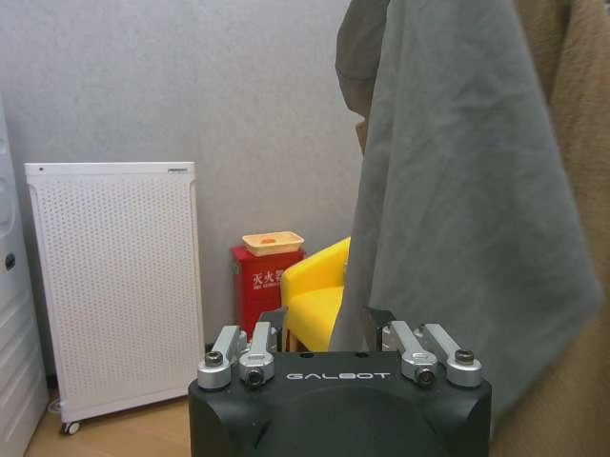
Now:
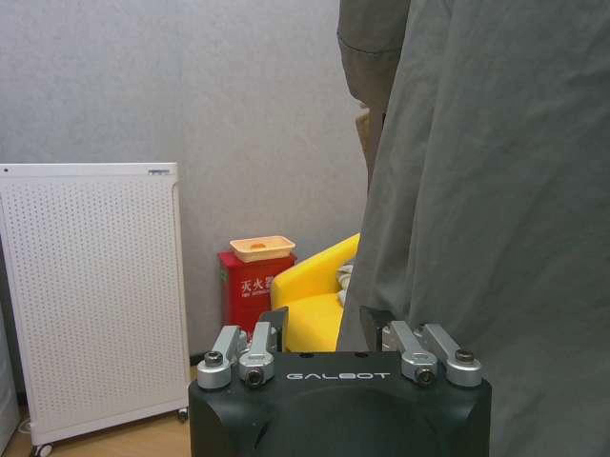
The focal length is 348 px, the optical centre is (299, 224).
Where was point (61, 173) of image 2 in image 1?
[89, 172]
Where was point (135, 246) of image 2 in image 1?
[156, 239]
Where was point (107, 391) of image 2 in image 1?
[129, 374]
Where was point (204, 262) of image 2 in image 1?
[217, 256]
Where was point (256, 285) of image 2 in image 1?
[267, 277]
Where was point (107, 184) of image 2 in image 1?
[130, 181]
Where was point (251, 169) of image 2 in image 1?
[262, 168]
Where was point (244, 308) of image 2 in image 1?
[256, 300]
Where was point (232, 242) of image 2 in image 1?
[244, 237]
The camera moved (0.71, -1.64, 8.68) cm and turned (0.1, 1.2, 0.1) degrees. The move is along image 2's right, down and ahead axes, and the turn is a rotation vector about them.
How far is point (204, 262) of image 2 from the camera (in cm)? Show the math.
In image 1: (217, 256)
Lens distortion: small
With the camera's turn undone = (217, 256) rotated by (-0.1, -1.2, -0.1) degrees = (209, 257)
Shift in x = 209 - 204 = 5 px, too small to triangulate
Estimated depth ~ 180.4 cm
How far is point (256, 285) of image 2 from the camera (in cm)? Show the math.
In image 1: (267, 277)
Lens distortion: small
With the camera's turn undone = (267, 277) rotated by (-0.1, -1.2, -0.1) degrees = (260, 278)
Shift in y = 278 - 285 = -7 px, too small to triangulate
Estimated depth ~ 170.0 cm
